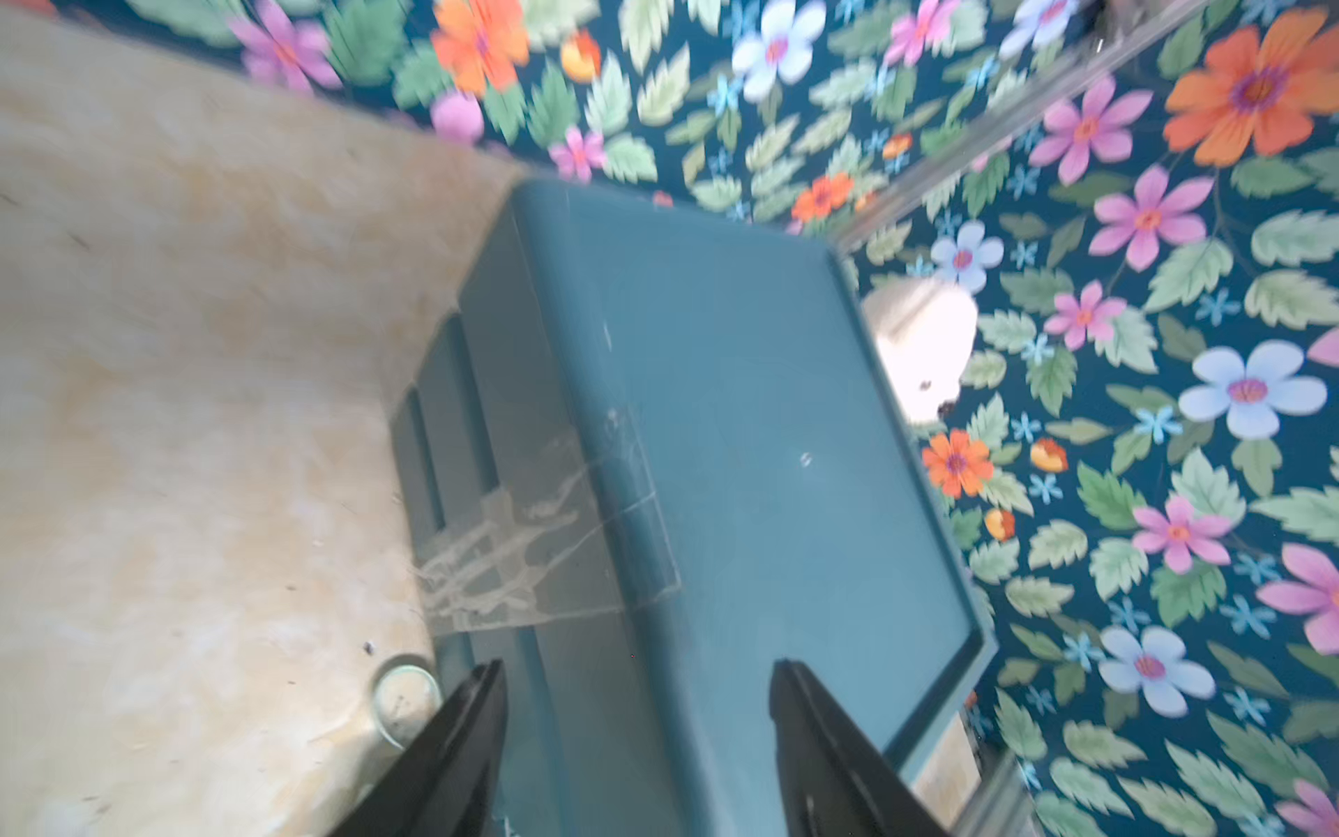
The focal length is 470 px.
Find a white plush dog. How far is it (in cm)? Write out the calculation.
Position in the image: (918, 312)
Edges: (907, 279), (955, 404)
Size in the image = sqrt((955 - 907)**2 + (404 - 279)**2) = 134 px
Actual size ~ 12.1 cm
Depth = focal length * actual size / size in the image = 470 * 12.1 / 134 = 42.4 cm
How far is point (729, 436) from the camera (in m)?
0.15
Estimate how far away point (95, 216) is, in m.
0.25
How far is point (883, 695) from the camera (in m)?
0.16
